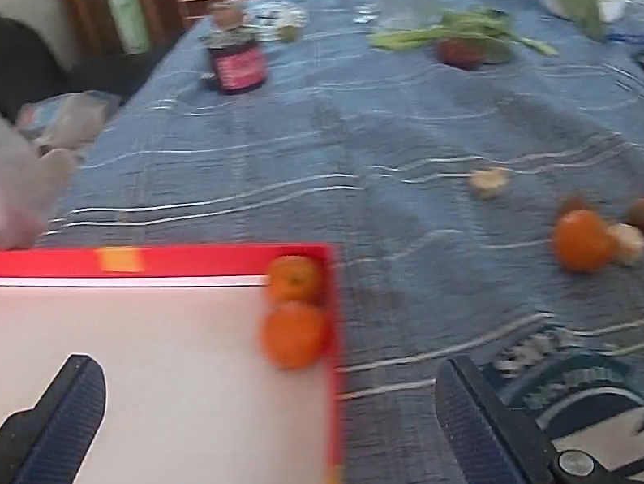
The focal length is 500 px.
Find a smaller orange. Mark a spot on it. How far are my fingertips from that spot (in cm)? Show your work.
Where the fingertips would meet: pixel (269, 357), depth: about 13.1 cm
Smaller orange: pixel (295, 279), depth: about 24.6 cm
Ahead = object depth - fingertip depth = 24.6 - 13.1 = 11.5 cm
Right of the fingertips: about 1.3 cm
Down from the fingertips: about -0.9 cm
Total distance = sqrt(ahead^2 + right^2 + down^2) = sqrt(11.5^2 + 1.3^2 + (-0.9)^2) = 11.6 cm
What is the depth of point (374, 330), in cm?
24.6
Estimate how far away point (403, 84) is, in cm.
43.9
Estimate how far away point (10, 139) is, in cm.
74.3
